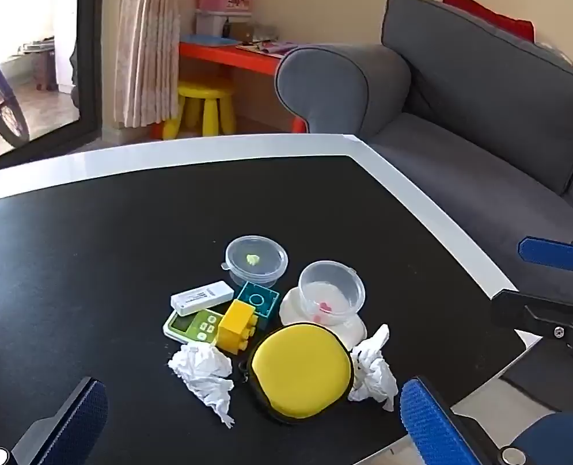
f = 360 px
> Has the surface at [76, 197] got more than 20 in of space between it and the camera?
No.
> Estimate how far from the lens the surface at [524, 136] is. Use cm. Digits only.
94.6
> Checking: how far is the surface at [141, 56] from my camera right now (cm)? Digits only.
114.7
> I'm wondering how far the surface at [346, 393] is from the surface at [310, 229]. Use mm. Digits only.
229
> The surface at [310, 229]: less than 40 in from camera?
Yes.
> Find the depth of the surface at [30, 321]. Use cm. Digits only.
25.2
